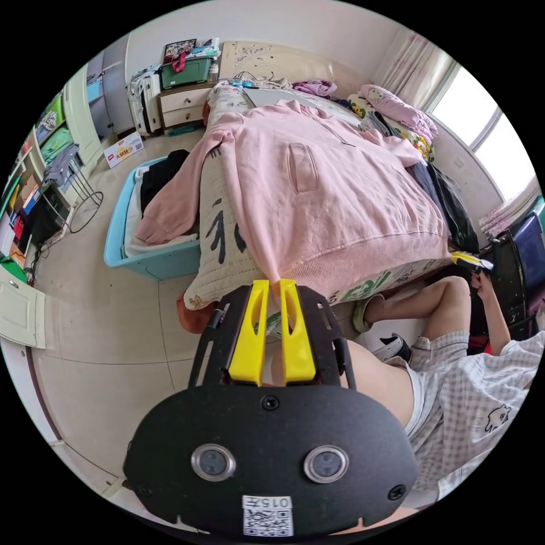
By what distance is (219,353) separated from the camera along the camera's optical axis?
0.07 metres

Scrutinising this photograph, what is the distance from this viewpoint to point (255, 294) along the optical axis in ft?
0.35

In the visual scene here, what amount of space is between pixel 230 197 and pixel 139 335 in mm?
714

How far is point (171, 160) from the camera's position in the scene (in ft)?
1.59

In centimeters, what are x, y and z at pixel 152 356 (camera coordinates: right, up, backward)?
(-51.2, -33.5, -50.6)

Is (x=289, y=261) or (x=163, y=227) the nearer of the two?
(x=289, y=261)

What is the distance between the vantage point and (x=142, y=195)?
47.7 centimetres

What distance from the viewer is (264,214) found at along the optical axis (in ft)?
0.67

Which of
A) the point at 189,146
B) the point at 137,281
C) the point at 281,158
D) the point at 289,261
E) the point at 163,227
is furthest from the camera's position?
the point at 189,146

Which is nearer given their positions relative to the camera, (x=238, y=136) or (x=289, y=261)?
(x=289, y=261)

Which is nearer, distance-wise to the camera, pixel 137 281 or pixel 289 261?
pixel 289 261

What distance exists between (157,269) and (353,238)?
2.032 feet

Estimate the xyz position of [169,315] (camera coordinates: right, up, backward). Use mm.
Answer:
(-445, -161, -581)

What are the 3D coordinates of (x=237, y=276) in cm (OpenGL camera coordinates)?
(-4.6, 0.2, -19.6)

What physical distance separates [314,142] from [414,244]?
373 mm

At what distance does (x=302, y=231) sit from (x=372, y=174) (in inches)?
13.50

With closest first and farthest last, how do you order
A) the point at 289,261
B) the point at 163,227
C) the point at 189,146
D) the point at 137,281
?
the point at 289,261
the point at 163,227
the point at 137,281
the point at 189,146

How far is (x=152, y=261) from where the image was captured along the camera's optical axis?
0.43 meters

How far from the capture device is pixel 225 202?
22.0 cm

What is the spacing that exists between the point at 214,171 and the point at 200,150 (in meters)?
0.13

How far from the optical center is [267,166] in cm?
25.7

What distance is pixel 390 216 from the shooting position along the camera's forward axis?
0.887ft

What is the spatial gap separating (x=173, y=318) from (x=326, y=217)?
67.3 centimetres
